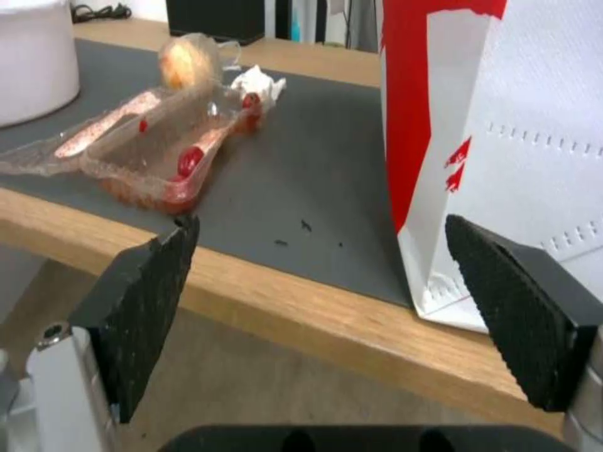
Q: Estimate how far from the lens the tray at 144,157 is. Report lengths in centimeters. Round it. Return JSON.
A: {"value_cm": 31}
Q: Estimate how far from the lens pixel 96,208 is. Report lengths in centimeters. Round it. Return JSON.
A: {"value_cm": 26}
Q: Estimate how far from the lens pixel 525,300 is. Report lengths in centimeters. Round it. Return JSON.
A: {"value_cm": 8}
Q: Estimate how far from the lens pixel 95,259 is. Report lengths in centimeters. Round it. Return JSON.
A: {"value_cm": 24}
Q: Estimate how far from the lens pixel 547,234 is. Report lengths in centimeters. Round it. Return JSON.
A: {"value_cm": 16}
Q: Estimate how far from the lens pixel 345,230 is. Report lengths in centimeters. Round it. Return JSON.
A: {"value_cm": 26}
